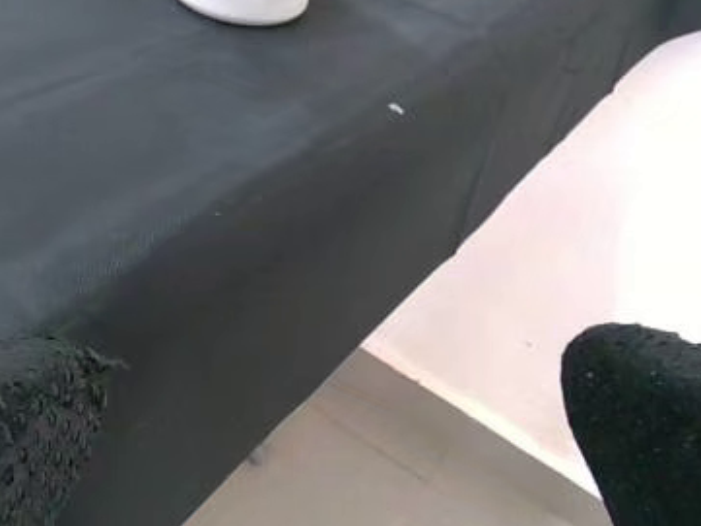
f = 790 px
What's the distance from my viewpoint to the surface at (643, 497)?
A. 8.5 cm
B. 2.9 cm
C. 1.7 cm
D. 4.9 cm
A.
Camera distance of the surface at (210, 228)?
A. 12.4 cm
B. 7.5 cm
C. 20.6 cm
C.
How far is the surface at (566, 86) away from the surface at (173, 301)?
A. 29.4 cm
B. 45.0 cm
A.
From this vantage point, how far off is the surface at (340, 179)?
A. 14.5 cm
B. 25.0 cm
B.
I want to know how far the surface at (340, 179) is from the surface at (10, 389).
A. 11.0 cm
B. 18.3 cm
B.
camera to the surface at (566, 86) distance pls
A. 42.4 cm
B. 6.0 cm
C. 11.5 cm
D. 22.1 cm
A.
Camera distance of the surface at (173, 301)?
A. 36.4 cm
B. 67.9 cm
C. 19.5 cm
D. 10.4 cm
C.
Pick the nearer of the surface at (587, 427) and the surface at (10, 389).
A. the surface at (10, 389)
B. the surface at (587, 427)
A.
